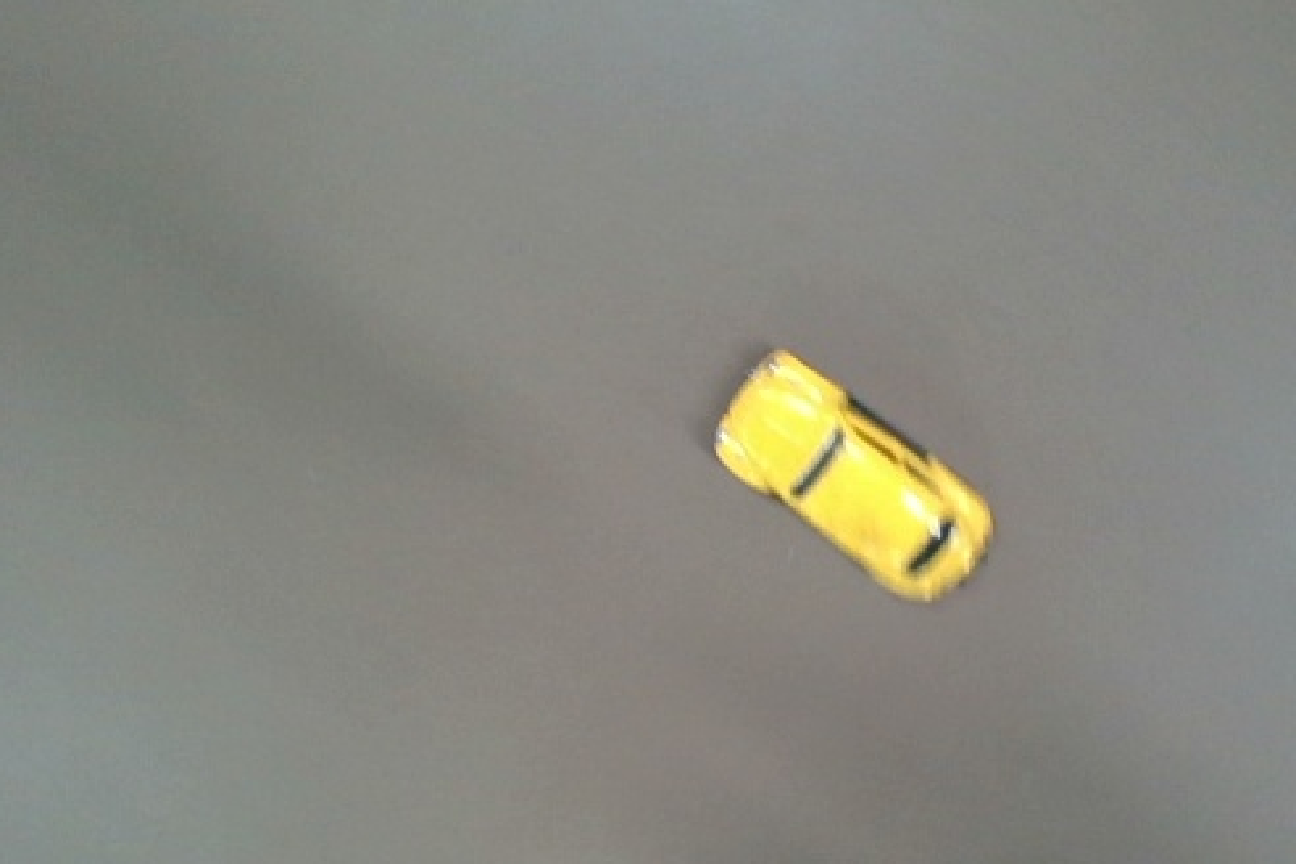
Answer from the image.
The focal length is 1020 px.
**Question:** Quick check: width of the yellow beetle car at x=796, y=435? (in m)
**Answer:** 0.046 metres.

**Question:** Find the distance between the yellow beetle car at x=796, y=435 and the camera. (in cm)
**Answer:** 35.3 centimetres.

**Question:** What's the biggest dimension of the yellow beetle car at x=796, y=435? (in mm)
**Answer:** 104 millimetres.

